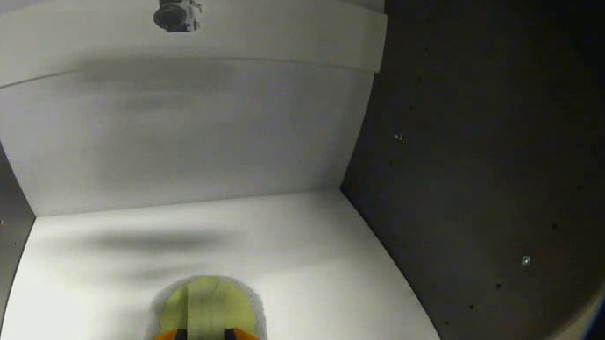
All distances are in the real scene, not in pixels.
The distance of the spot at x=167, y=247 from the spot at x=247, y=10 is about 24.3 cm.
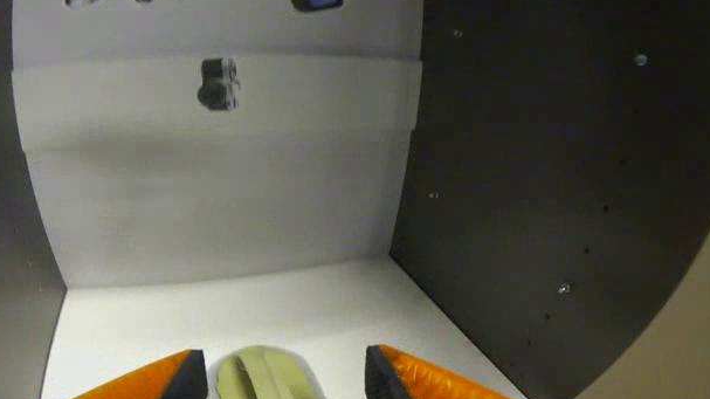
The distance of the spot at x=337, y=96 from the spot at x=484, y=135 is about 13.2 cm.
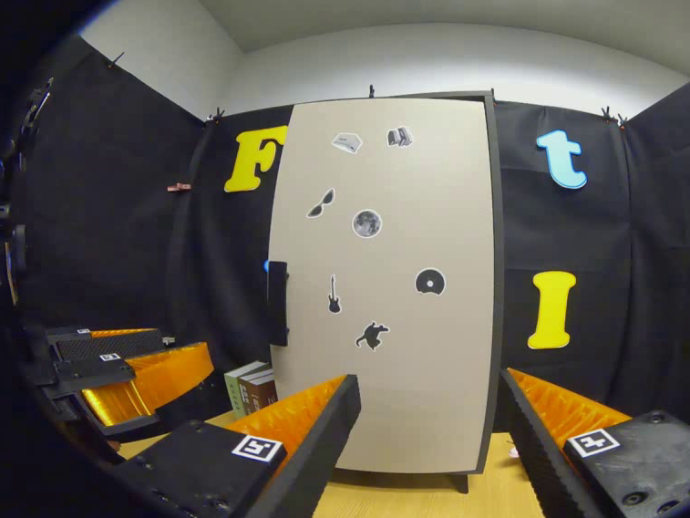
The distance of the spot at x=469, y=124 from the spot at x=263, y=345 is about 84.2 cm.
